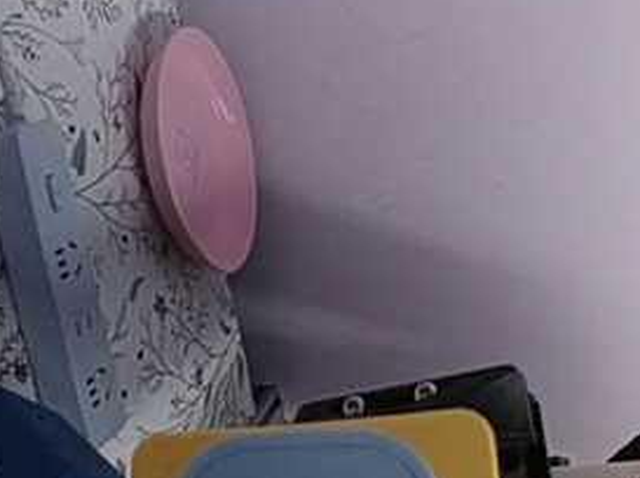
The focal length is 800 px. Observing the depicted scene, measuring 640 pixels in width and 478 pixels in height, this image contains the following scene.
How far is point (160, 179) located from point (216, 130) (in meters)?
0.133

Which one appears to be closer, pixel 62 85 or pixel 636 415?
pixel 62 85

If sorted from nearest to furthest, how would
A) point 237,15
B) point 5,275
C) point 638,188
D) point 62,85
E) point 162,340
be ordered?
point 5,275 < point 62,85 < point 162,340 < point 638,188 < point 237,15

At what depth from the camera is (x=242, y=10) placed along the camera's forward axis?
71.2cm

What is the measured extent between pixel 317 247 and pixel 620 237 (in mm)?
276

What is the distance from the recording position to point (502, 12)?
2.186 ft

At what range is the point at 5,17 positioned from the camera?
411 millimetres

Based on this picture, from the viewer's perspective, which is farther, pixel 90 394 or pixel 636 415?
pixel 636 415

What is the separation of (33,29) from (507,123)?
0.413 meters

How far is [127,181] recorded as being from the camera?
539 millimetres

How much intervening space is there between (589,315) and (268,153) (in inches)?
12.98

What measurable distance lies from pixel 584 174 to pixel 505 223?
0.084 metres

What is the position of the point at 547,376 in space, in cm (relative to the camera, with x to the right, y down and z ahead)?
(21.0, 12.7, 71.4)

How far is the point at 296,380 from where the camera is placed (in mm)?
765

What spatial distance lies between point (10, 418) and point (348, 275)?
46.7 centimetres

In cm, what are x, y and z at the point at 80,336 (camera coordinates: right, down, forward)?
(-12.4, 5.1, 40.1)

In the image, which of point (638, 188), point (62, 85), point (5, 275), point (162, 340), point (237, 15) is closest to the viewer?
point (5, 275)

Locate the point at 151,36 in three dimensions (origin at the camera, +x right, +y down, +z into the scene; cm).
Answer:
(-13.3, -15.9, 60.6)

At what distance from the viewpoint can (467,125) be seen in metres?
0.691

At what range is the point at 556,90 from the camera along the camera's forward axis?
2.194 feet

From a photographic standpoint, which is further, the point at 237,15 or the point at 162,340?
the point at 237,15

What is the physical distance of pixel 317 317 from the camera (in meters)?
0.750

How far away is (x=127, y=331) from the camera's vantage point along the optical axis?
51.0 cm
